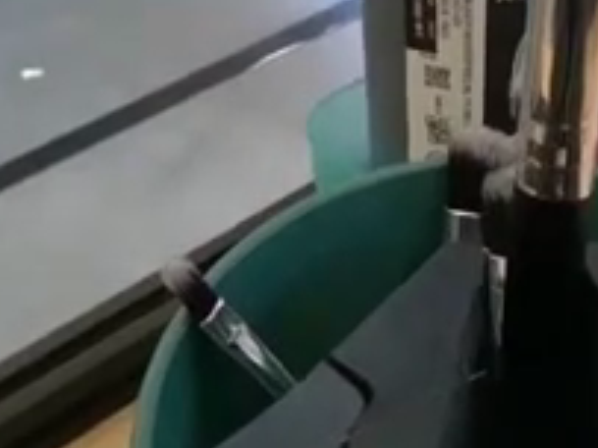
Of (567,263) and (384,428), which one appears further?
(567,263)

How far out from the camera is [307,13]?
6.722 ft

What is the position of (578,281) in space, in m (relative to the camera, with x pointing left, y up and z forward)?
(-0.029, -0.006, 0.096)

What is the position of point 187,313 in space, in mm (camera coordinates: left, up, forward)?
(14, -11, 127)

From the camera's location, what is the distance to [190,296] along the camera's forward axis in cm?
12.6

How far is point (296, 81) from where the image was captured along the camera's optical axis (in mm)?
1857

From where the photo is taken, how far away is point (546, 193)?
3.60 inches

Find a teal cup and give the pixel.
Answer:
(363, 287)

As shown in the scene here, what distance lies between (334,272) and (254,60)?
1.81 m

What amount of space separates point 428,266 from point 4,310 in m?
1.45

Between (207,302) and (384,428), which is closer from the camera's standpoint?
(384,428)

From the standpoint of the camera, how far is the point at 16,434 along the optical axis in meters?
0.26

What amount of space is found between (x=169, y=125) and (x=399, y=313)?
173.1cm

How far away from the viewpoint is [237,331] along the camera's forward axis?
128mm

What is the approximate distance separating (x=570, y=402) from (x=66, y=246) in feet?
4.98

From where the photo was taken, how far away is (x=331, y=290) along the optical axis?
0.14m

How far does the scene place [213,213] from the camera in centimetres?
159.3

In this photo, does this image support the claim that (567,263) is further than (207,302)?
No
